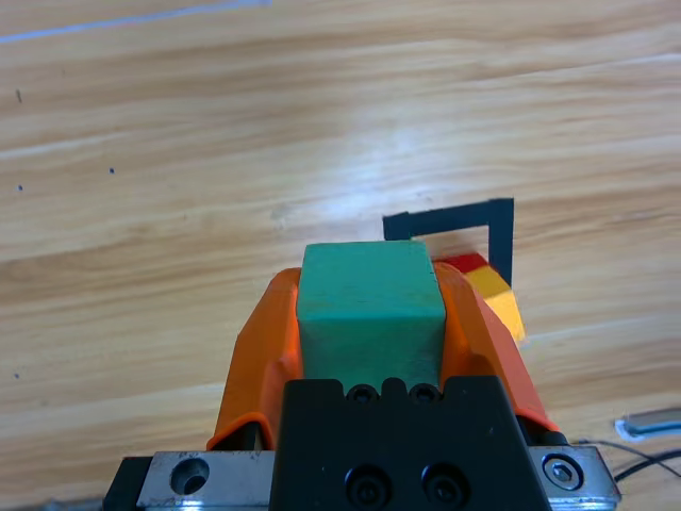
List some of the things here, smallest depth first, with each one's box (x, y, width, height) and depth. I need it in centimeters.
- yellow block: [466, 265, 60, 79], 26.9 cm
- red block: [437, 252, 51, 22], 32.5 cm

